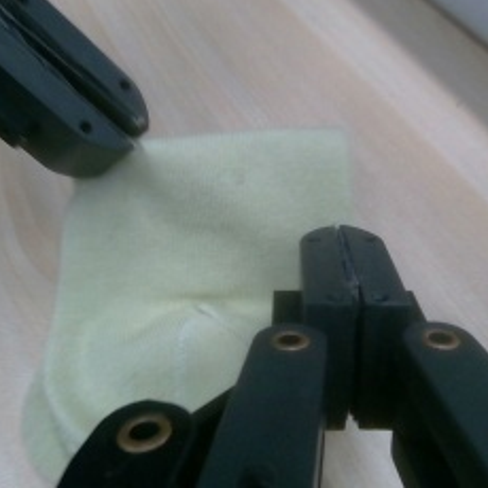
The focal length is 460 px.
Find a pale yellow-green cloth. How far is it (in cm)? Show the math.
Pixel: (187, 225)
Edge pixels: (32, 457), (263, 132)
Size in pixels = sqrt((263 - 32)**2 + (457 - 132)**2) = 399 px
Physical size ~ 10.2 cm
Depth = focal length * physical size / size in pixels = 460 * 10.2 / 399 = 11.8 cm
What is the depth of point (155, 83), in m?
0.19
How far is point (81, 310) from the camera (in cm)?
12.0
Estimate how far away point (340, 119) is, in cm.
17.8
